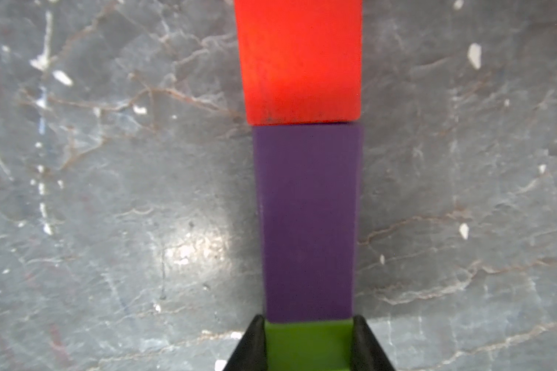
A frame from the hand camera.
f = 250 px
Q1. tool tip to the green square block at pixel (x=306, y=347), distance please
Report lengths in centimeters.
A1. 1.2 centimeters.

